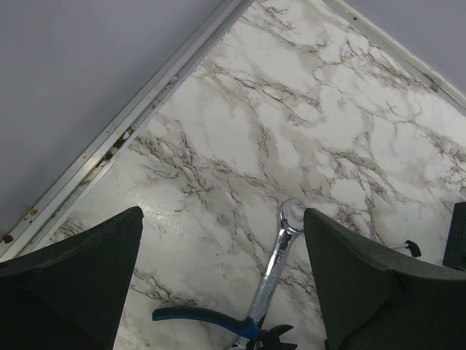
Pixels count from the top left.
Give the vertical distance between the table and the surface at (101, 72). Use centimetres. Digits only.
4.6
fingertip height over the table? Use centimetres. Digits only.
18.3
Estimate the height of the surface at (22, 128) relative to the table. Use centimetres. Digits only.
6.5
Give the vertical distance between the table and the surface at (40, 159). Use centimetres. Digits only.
1.6
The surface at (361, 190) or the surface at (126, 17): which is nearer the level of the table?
surface at (361, 190)
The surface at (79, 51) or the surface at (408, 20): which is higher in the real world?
surface at (79, 51)
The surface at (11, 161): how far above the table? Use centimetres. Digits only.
4.5
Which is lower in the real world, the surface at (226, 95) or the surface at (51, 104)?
surface at (226, 95)
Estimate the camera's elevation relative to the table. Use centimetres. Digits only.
33.0
